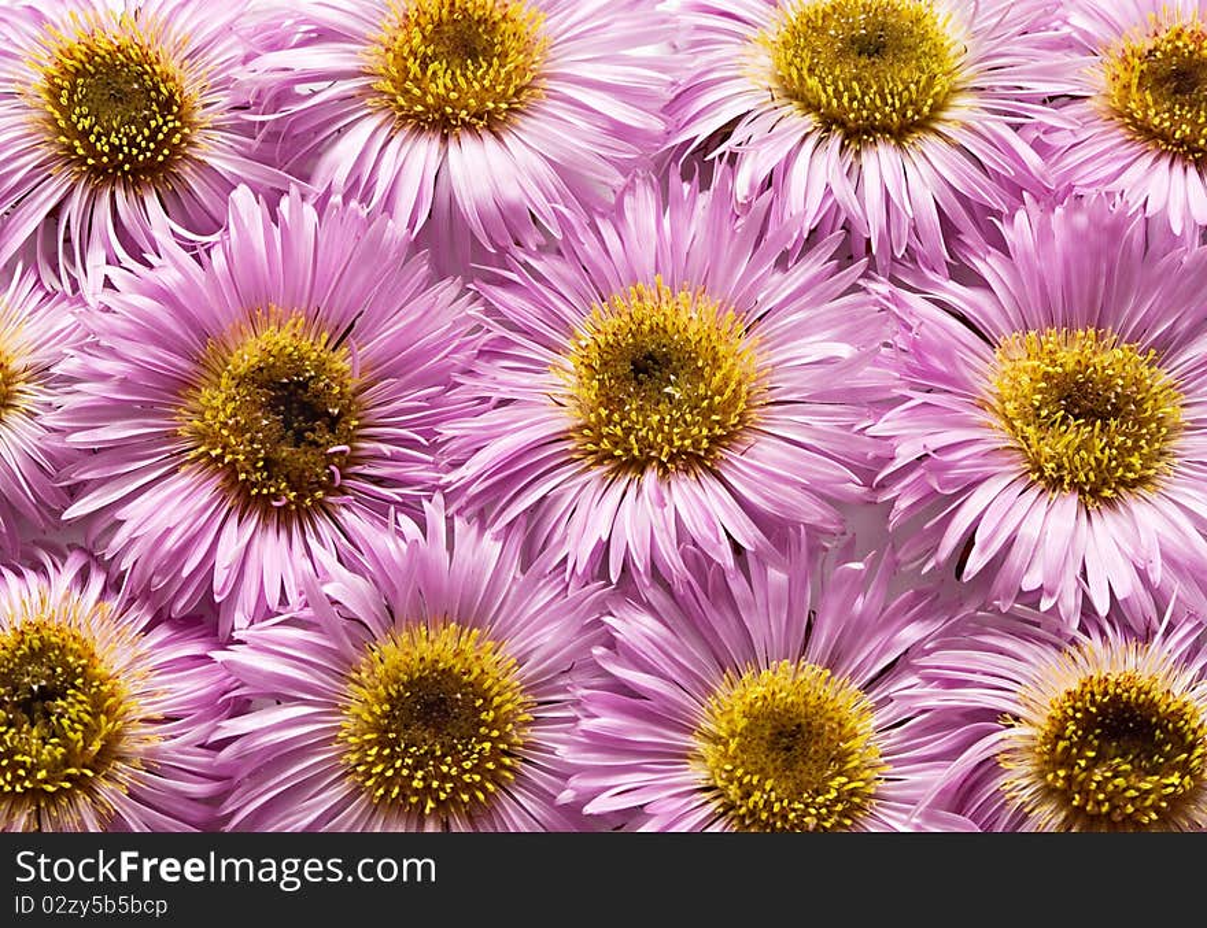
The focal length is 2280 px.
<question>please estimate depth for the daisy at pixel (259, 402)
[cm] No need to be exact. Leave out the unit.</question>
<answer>19</answer>
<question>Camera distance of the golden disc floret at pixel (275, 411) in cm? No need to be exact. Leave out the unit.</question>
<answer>19</answer>
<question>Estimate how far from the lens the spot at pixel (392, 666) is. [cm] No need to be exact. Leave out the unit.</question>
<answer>19</answer>
